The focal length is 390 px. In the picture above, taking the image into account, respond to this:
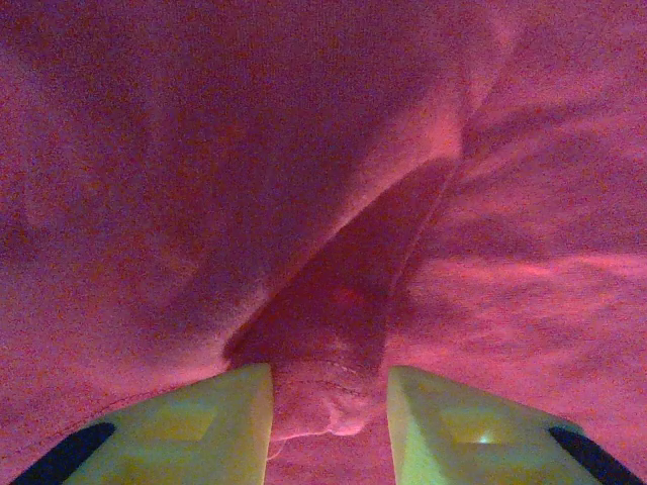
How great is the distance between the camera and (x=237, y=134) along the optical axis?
0.09 metres

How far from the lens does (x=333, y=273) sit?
0.10 metres

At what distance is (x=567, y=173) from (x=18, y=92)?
5.23 inches

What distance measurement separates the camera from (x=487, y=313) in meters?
0.11

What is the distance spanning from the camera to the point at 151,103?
9.2 cm

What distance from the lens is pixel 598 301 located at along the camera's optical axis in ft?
0.34

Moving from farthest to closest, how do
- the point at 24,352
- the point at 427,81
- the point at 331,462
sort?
the point at 331,462 → the point at 24,352 → the point at 427,81

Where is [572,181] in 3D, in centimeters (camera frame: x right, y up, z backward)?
(6.0, 1.5, -9.4)

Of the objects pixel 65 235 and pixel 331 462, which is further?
pixel 331 462

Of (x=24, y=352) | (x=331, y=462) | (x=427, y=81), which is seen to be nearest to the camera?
(x=427, y=81)

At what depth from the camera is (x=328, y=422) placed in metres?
0.11

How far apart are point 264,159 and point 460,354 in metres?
0.08

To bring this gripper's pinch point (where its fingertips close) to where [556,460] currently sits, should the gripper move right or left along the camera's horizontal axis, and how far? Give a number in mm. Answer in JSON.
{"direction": "right", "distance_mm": 31}

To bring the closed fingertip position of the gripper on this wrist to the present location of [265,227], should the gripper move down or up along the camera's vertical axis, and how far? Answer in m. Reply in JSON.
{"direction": "up", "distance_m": 0.038}

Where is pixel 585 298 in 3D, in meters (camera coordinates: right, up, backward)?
(0.070, -0.015, -0.104)

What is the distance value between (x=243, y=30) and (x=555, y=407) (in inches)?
5.28

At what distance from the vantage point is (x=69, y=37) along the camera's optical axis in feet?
0.29

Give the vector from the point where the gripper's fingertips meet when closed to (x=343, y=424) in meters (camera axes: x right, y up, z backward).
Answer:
(0.004, -0.018, -0.019)

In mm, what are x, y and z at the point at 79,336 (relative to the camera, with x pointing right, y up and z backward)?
(-67, -26, -107)

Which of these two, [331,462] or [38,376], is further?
[331,462]

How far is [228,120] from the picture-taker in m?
0.09

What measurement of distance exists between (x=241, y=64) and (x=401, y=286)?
0.226 ft

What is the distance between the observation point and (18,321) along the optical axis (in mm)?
107

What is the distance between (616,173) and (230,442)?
0.333 feet

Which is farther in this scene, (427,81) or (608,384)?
(608,384)

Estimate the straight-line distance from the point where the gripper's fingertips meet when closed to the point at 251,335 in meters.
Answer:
0.03

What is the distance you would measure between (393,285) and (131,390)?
8.1 cm
